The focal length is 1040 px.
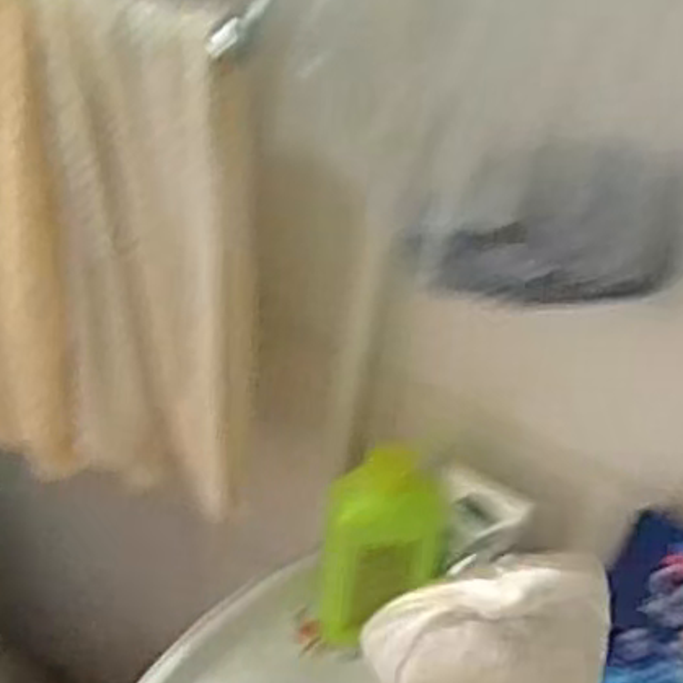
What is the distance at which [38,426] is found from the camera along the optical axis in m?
0.698

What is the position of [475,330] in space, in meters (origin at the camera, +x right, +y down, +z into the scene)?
(0.081, -0.005, 0.659)

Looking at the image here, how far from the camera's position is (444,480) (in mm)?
662

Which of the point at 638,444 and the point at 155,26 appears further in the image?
the point at 638,444

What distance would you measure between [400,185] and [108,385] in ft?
0.804

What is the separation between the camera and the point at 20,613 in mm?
1261

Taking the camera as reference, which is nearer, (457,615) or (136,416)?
(457,615)

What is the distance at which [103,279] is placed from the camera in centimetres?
59.9

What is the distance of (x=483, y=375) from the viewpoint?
2.216 feet

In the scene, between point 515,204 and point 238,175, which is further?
point 238,175

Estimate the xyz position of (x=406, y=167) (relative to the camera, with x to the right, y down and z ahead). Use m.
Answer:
(0.029, -0.078, 0.499)

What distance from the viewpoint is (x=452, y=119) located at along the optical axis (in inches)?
18.89

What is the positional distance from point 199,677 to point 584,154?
44.5cm

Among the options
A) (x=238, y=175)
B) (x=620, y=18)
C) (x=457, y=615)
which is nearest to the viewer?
(x=457, y=615)

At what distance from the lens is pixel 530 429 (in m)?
0.678

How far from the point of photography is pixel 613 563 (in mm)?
655

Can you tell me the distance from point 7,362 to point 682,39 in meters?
0.458

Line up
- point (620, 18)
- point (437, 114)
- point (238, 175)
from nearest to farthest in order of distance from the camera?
point (620, 18) → point (437, 114) → point (238, 175)

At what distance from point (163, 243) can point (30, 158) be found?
84 millimetres

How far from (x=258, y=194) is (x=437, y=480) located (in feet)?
0.715

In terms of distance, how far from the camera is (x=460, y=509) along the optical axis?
665 mm

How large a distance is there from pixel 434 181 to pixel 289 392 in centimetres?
24.7

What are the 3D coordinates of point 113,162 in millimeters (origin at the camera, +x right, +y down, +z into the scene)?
(-119, -92, 551)
